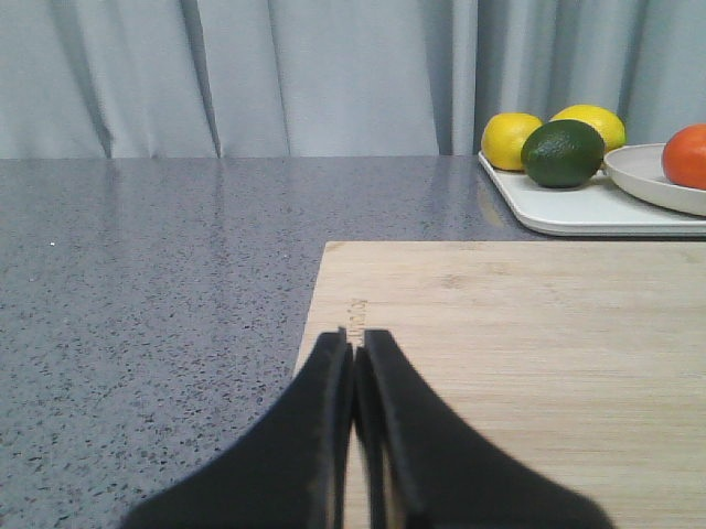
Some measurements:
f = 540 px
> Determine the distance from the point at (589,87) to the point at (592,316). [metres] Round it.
Roughly 0.48m.
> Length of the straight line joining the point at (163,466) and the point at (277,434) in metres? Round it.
Roughly 0.16m.
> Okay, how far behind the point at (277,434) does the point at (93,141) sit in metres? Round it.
Roughly 0.61m.
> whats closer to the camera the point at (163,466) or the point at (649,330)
The point at (163,466).
